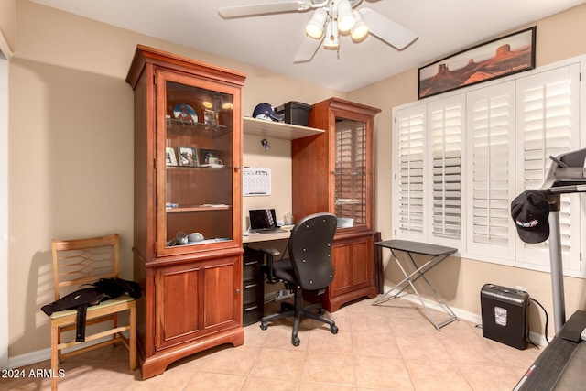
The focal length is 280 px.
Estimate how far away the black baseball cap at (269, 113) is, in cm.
293.8
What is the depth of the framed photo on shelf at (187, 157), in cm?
235.9
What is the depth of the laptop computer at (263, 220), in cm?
315.2
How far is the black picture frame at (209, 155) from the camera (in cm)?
246.5
